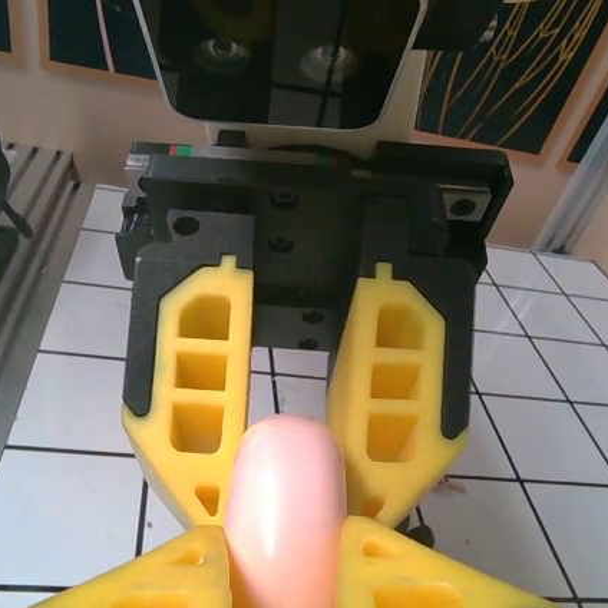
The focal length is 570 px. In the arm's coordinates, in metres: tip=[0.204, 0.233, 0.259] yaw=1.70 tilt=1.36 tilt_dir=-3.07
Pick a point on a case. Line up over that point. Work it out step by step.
Case: at (286, 532)
Where the gripper would land: (280, 559)
Gap right in the image ~ -0.002 m
Gap up in the image ~ -0.003 m
Image right, in the arm's axes = (cos(yaw), sin(yaw)) = (cos(1.70), sin(1.70)) = (-0.129, 0.992)
Image up, in the arm's axes = (-sin(yaw), cos(yaw)) = (-0.992, -0.129)
Move = gap right * image right + gap up * image up = -0.002 * (-0.129, 0.992) + (-0.003) * (-0.992, -0.129) = (0.003, -0.002) m
New position = tip + move = (0.204, 0.233) + (0.003, -0.002) = (0.207, 0.231) m
Distance to move = sqrt(0.003**2 + (-0.002)**2) = 0.004 m
Already lined up (within 0.02 m)? 0.004 < 0.02, so yes
